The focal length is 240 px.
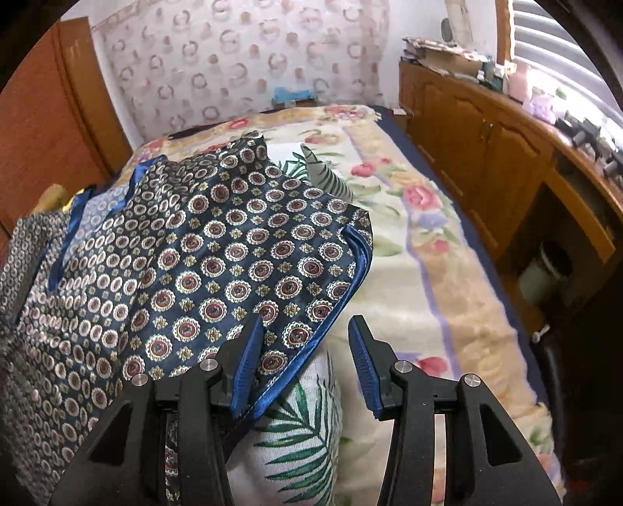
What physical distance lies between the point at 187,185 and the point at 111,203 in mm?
153

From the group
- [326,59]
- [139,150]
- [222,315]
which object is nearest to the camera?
[222,315]

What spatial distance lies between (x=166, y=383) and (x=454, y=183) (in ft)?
4.909

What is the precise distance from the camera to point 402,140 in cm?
80.8

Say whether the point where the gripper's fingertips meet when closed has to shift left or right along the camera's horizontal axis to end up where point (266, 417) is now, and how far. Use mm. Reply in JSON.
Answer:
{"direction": "left", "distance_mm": 20}

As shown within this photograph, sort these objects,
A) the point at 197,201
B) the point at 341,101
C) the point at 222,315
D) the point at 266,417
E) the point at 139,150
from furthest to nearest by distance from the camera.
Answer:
the point at 341,101 → the point at 139,150 → the point at 197,201 → the point at 222,315 → the point at 266,417

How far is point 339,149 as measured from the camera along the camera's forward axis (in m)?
0.781

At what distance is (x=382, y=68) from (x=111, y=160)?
2.014 m

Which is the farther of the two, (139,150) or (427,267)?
(139,150)

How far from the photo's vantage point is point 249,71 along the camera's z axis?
53.77 inches

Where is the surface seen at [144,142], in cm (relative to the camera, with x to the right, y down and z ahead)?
(-149.2, -106.5, 165.8)

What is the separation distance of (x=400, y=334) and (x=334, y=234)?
0.910 feet

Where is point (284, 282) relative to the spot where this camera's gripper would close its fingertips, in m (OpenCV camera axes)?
(-0.013, -0.022, 0.004)

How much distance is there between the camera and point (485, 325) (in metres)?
0.332

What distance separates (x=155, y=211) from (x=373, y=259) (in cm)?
38.1

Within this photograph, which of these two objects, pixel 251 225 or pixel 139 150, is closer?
pixel 251 225

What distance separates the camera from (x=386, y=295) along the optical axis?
0.402 m

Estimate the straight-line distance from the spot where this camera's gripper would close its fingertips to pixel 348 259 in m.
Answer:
0.045

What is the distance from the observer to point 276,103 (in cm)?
150.0

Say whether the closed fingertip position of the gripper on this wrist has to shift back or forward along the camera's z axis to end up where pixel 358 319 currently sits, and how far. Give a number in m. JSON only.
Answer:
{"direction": "back", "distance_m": 0.020}

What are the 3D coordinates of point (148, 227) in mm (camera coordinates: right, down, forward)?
(-146, -27, 188)

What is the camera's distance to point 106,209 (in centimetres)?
23.6

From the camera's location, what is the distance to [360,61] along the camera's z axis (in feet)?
4.296

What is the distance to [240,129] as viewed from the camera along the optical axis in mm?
1036

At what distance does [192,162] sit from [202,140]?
1.023 meters

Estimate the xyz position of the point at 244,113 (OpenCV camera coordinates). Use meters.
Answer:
(-0.497, -1.161, 1.639)

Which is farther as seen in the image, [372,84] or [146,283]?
[372,84]
